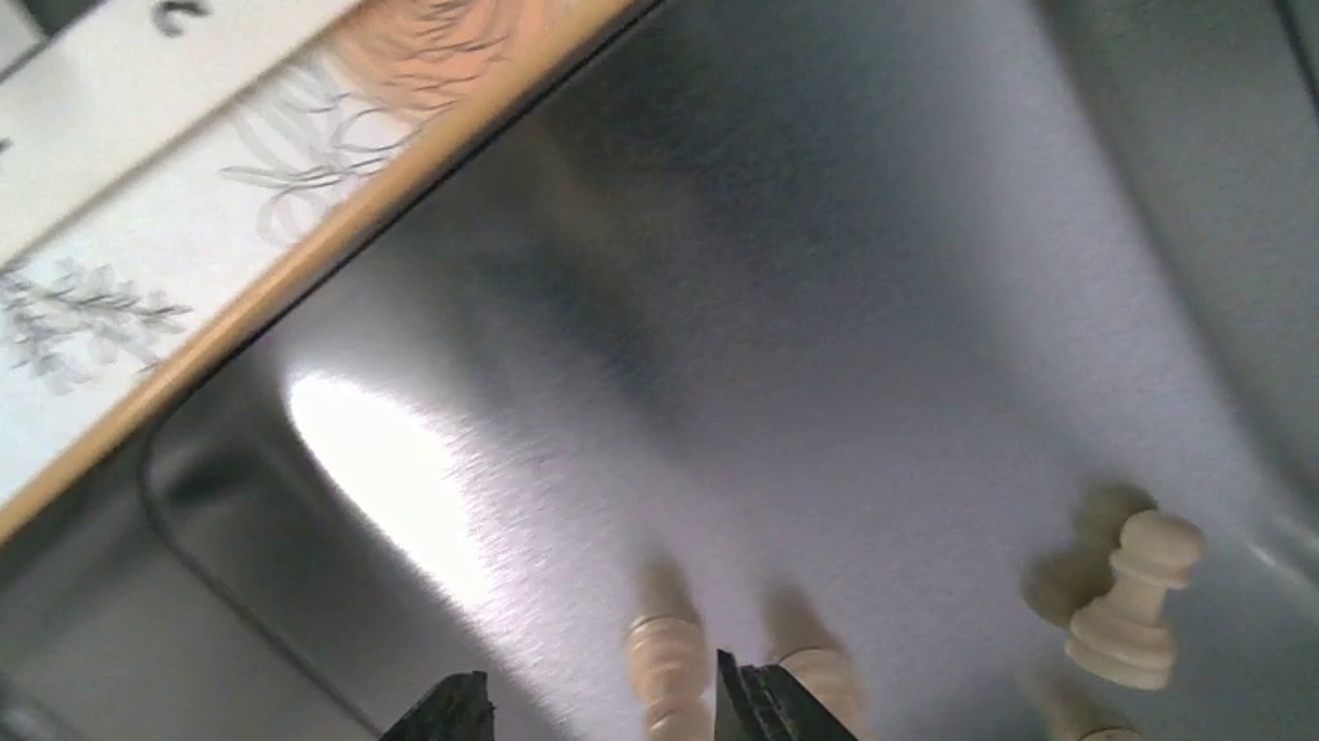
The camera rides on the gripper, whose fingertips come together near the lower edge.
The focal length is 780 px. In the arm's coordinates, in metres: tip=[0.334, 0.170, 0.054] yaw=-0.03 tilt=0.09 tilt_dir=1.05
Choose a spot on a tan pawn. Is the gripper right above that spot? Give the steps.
Tan pawn: pixel (1120, 646)
Spot straight below the gripper: (614, 541)
Error right in the picture: about 0.091 m
Error up in the picture: about -0.019 m
Picture right, in the arm's axes = (cos(yaw), sin(yaw)) = (cos(-0.03), sin(-0.03)) = (1.000, -0.030)
Picture up, in the arm's axes = (-sin(yaw), cos(yaw)) = (0.030, 1.000)
Move = error right * picture right + error up * picture up = 0.091 * (1.000, -0.030) + (-0.019) * (0.030, 1.000) = (0.090, -0.022) m
New position = tip + move = (0.334, 0.170) + (0.090, -0.022) = (0.424, 0.148) m
Length of the move = sqrt(0.090^2 + (-0.022)^2) = 0.093 m
Lined up (within 0.02 m)? 0.093 >= 0.02, so no
